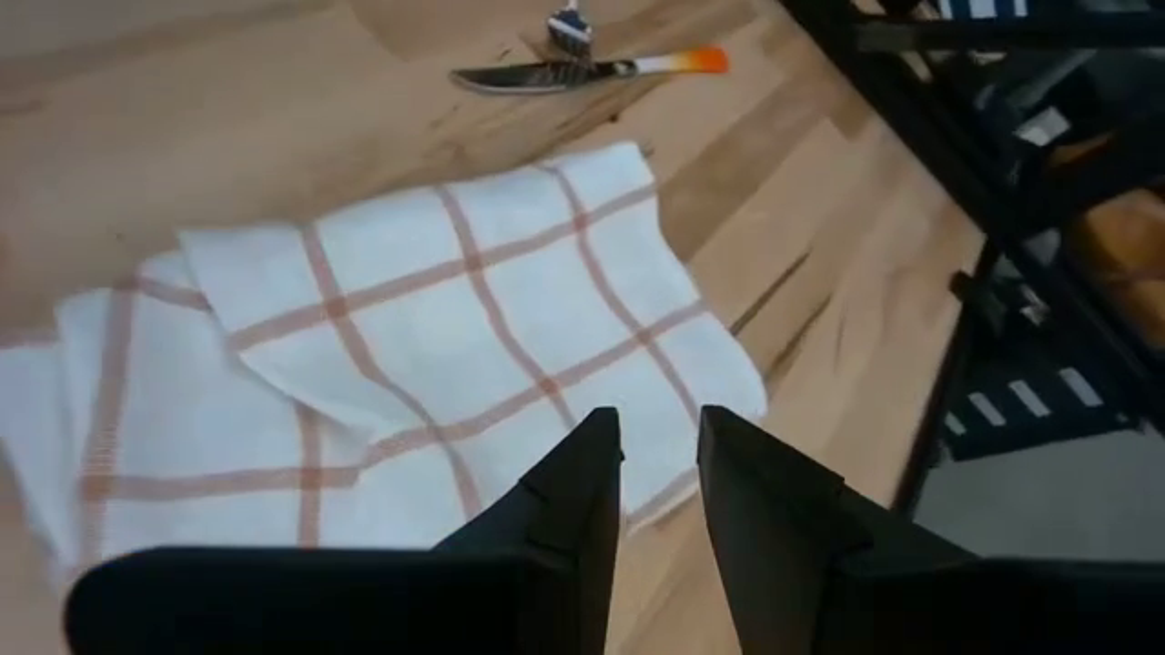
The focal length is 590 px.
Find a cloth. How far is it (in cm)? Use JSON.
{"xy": [304, 392], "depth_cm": 19.7}
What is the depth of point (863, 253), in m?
0.44
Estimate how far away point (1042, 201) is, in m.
0.53
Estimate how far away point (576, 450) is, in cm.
8.3
